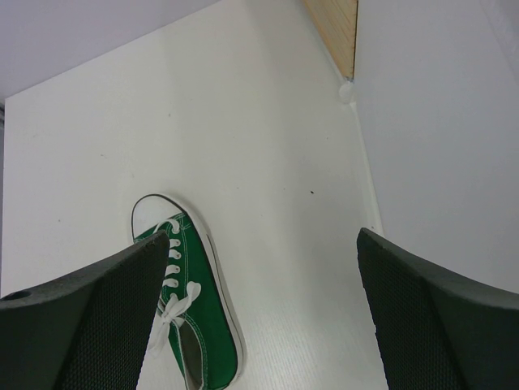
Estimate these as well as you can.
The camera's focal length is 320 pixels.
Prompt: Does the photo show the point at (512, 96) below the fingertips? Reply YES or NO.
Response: NO

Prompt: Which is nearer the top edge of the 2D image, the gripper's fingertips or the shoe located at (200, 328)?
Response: the gripper's fingertips

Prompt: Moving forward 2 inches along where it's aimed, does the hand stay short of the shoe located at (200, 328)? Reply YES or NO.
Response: NO

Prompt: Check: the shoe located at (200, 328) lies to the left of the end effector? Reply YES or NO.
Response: YES

